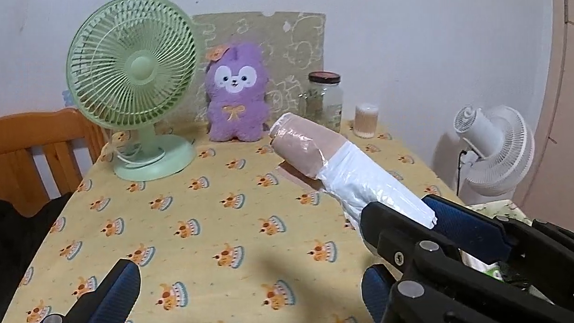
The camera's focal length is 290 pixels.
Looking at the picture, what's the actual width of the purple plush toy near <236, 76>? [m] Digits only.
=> 0.127
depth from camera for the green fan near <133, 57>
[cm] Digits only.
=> 35.6
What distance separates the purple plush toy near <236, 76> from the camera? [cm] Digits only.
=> 58.2
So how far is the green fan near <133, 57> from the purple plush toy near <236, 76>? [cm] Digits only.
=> 26.9
